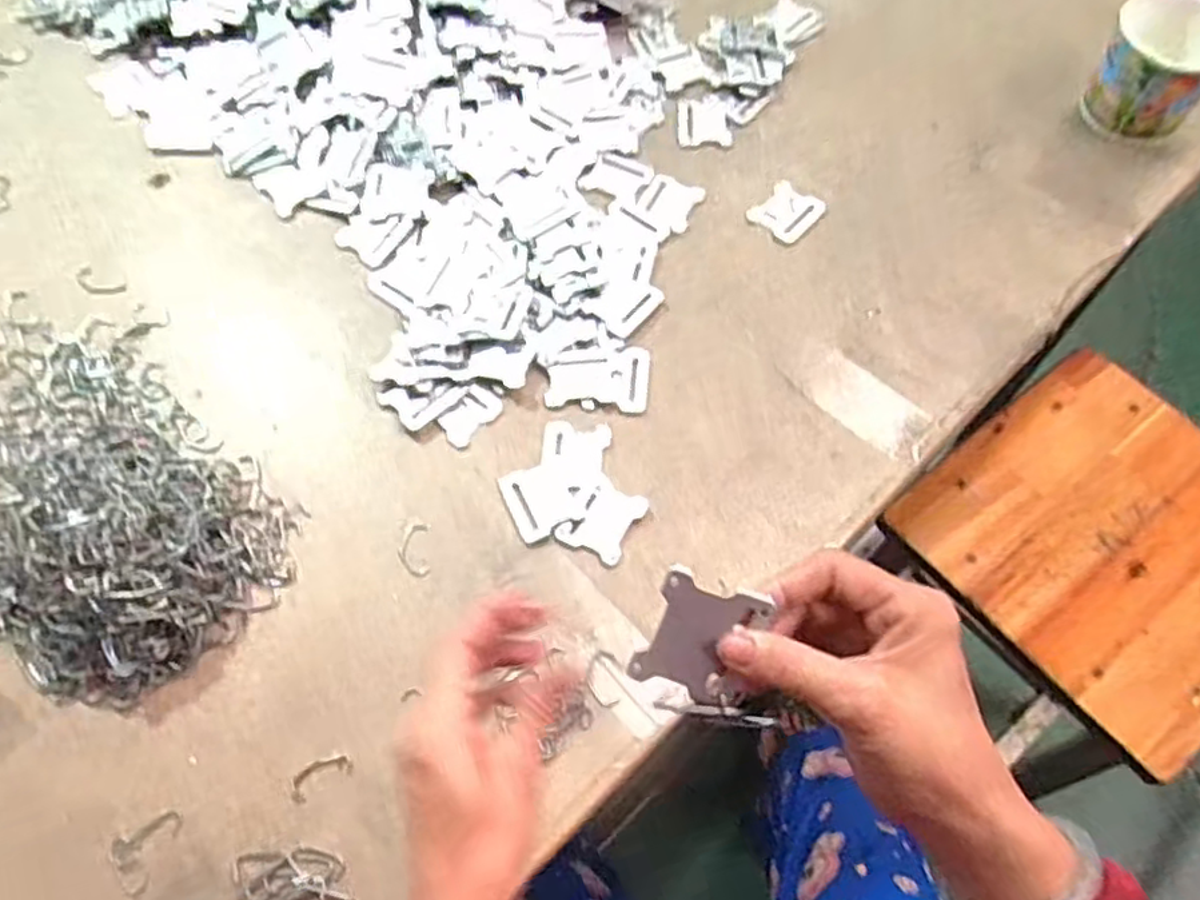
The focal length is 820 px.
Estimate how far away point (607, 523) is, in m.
0.52
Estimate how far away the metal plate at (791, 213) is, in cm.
64.1
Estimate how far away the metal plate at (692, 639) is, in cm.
31.7
